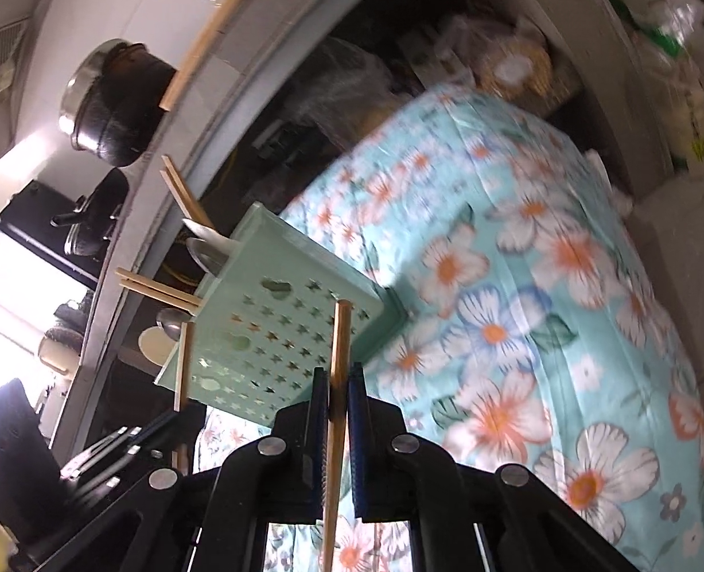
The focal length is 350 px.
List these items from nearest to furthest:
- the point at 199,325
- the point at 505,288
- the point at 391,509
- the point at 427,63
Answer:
the point at 391,509 → the point at 505,288 → the point at 199,325 → the point at 427,63

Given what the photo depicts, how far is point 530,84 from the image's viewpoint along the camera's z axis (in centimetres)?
43.9

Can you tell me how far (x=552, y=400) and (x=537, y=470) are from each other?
0.124ft

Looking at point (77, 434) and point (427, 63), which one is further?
point (77, 434)

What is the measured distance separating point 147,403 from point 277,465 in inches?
62.98

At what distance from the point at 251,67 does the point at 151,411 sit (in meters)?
1.483

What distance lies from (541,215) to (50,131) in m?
1.533

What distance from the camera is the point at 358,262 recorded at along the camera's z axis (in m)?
0.362

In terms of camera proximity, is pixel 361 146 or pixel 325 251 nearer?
pixel 325 251

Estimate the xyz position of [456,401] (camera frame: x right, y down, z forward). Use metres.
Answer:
(0.064, 0.070, 0.200)

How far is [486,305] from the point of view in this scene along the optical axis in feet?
0.695

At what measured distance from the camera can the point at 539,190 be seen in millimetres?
228

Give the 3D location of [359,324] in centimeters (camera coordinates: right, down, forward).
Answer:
(0.6, 3.0, 27.9)

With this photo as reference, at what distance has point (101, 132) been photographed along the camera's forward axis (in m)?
0.535

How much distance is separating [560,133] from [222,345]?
0.495m

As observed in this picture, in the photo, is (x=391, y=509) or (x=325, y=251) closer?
(x=391, y=509)

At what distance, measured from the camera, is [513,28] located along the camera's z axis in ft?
1.542

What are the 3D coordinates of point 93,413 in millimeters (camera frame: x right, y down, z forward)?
(-916, 457, 950)

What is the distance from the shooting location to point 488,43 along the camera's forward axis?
0.487m

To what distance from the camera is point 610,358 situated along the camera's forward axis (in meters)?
0.140

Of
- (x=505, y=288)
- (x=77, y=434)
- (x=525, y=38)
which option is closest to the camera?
(x=505, y=288)

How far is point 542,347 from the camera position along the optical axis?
17.1cm

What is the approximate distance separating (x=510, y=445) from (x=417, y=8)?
0.929 meters
